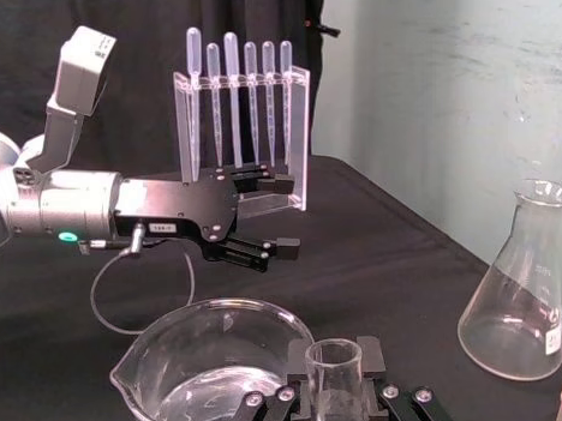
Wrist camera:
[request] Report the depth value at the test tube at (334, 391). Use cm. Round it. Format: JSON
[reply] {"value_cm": 15}
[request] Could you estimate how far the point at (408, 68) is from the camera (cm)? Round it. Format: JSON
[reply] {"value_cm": 104}
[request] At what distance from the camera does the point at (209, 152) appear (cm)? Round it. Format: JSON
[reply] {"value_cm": 105}
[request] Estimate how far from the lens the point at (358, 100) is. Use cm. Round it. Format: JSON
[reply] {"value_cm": 129}
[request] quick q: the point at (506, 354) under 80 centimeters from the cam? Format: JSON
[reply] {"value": true}
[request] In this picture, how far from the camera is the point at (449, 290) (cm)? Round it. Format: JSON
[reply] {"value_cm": 48}
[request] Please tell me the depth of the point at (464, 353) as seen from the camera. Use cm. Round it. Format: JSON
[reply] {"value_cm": 40}
